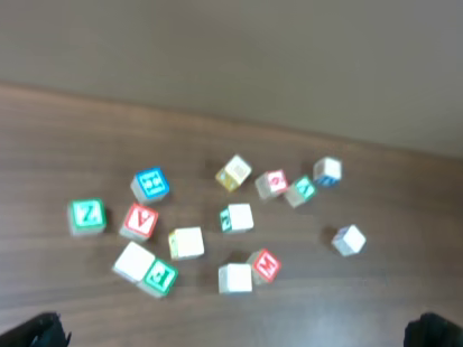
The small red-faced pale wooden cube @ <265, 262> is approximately 0.038 metres in width.
